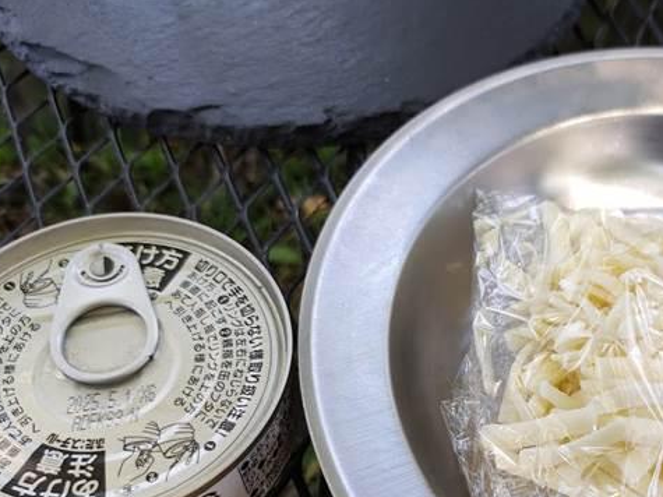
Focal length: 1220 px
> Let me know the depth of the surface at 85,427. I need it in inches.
8.1 inches.
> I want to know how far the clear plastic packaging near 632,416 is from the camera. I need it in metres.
0.220 metres.
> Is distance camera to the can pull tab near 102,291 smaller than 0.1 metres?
No.
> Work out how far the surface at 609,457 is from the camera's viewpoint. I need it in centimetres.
22.0 centimetres.
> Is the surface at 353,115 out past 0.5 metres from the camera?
No.
